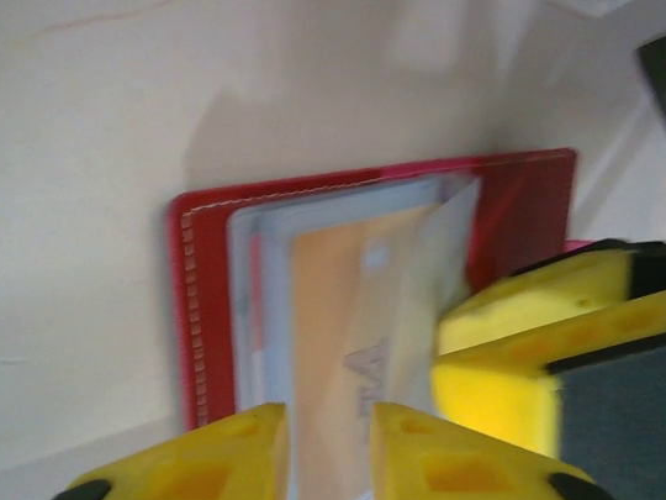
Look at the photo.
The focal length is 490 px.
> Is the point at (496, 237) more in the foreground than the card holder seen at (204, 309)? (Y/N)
N
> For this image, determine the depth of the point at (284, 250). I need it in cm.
11cm
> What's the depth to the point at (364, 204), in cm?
12cm
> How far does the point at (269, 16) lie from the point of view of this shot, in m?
0.10m
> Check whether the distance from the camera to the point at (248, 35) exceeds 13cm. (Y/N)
N
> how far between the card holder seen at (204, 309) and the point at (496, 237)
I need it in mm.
110mm
